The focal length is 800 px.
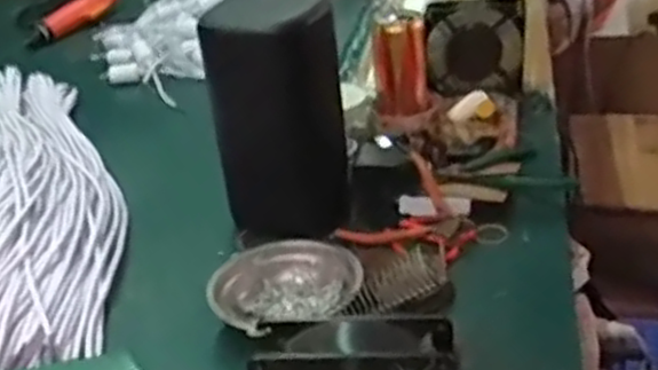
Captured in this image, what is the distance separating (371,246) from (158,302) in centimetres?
20.4

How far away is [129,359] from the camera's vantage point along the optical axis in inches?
25.02

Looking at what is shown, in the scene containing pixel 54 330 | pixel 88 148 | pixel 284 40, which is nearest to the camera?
pixel 54 330

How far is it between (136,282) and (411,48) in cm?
39.5

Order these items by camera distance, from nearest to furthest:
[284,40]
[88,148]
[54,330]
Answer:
[54,330] < [284,40] < [88,148]

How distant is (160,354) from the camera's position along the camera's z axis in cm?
64.1

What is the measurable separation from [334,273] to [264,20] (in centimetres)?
23.2

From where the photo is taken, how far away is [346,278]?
0.68 m

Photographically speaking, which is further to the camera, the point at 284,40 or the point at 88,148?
the point at 88,148

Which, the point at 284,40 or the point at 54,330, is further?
the point at 284,40

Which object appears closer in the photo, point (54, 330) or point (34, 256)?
point (54, 330)

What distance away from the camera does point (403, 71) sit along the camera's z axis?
3.021ft

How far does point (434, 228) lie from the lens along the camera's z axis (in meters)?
0.76

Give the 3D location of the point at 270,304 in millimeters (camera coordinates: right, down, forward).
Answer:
(-52, 104, 685)

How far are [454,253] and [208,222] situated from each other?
0.27 meters

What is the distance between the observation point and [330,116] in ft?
2.62

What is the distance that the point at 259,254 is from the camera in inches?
28.21

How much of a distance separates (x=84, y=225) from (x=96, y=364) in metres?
0.21

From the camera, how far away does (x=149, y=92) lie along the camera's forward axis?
4.019 feet

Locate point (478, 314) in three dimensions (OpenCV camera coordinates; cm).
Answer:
(11.9, 10.5, 63.9)

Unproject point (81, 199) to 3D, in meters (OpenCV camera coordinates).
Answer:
(-0.259, 0.016, 0.825)

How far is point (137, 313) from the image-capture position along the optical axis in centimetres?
69.9

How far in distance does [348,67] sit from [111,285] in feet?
2.04
